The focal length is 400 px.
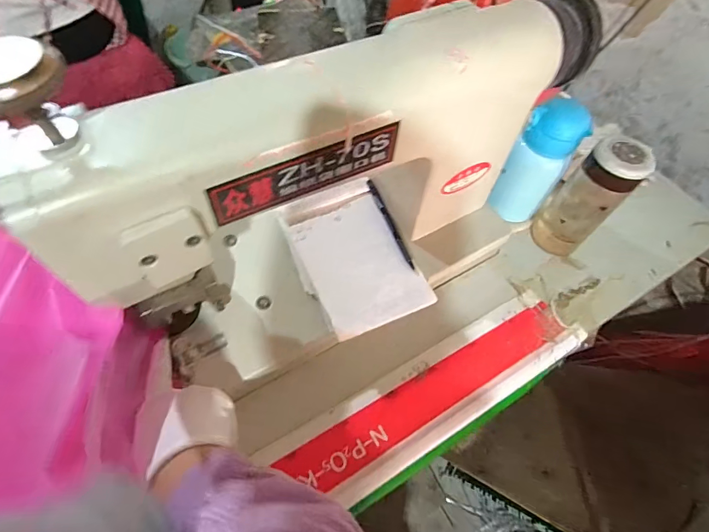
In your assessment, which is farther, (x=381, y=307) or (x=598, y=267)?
(x=598, y=267)

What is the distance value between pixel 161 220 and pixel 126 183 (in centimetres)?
3.4

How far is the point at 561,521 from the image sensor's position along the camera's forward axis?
30.68 inches

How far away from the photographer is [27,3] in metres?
0.814

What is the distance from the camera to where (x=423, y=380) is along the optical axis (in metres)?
0.482

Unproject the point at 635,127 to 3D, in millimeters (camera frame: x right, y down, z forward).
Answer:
(540, -270, 793)

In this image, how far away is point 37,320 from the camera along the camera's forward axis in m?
0.333

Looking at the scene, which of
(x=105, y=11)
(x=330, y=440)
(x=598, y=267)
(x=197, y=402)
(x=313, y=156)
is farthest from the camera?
(x=105, y=11)

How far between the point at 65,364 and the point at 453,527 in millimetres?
988

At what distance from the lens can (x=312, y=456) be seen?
433 mm

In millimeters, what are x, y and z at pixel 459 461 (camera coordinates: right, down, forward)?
(252, 477, 1015)

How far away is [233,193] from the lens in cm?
29.1

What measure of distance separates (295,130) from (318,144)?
21 mm

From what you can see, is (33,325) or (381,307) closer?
(33,325)

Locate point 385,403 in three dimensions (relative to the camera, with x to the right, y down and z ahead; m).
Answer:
(0.034, 0.157, 0.468)

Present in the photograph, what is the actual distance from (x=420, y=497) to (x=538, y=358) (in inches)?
26.88

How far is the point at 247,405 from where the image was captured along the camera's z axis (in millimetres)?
453

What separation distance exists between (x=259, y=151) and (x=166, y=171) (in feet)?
0.205

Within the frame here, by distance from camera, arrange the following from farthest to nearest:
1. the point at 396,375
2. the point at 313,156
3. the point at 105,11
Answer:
the point at 105,11 → the point at 396,375 → the point at 313,156

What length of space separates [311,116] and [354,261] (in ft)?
0.752

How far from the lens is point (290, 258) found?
490mm

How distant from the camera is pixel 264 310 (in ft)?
1.501

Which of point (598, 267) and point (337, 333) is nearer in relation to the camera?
point (337, 333)
